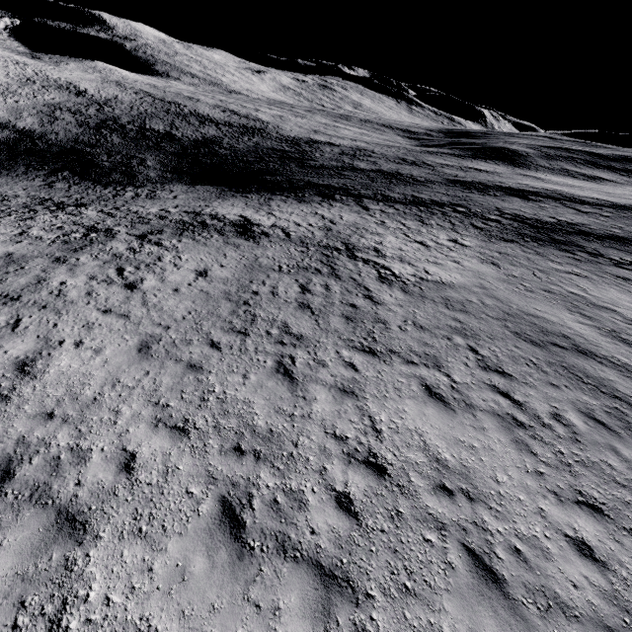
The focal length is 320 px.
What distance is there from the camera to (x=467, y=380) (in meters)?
9.25

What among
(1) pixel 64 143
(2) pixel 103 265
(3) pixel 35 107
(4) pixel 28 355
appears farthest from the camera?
(3) pixel 35 107

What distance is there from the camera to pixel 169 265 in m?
15.5

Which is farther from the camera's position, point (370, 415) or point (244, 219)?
point (244, 219)

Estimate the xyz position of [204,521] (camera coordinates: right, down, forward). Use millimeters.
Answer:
(-1817, 3367, 5168)

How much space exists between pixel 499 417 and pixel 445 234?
1991 cm

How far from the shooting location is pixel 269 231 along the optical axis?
2284 centimetres

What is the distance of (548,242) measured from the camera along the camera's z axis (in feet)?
80.7

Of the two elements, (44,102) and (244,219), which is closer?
(244,219)

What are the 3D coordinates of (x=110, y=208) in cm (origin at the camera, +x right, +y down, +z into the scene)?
(-1941, -1010, 2980)

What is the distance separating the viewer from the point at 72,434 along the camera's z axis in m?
6.36

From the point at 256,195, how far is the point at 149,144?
3718cm

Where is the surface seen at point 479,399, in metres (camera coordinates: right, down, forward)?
(4.43, 2.26, 8.57)

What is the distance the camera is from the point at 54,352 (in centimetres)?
861

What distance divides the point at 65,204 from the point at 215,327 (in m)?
32.1

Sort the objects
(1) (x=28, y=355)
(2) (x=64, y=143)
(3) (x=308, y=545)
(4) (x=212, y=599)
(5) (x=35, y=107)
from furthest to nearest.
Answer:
1. (5) (x=35, y=107)
2. (2) (x=64, y=143)
3. (1) (x=28, y=355)
4. (3) (x=308, y=545)
5. (4) (x=212, y=599)

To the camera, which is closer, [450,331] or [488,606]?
[488,606]

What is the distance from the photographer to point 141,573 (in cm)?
448

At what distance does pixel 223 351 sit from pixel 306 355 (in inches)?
97.4

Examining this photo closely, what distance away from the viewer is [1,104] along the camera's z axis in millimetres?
60344

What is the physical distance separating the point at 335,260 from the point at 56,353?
42.9 feet

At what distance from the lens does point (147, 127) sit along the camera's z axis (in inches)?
2657

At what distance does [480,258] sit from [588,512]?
1714 centimetres
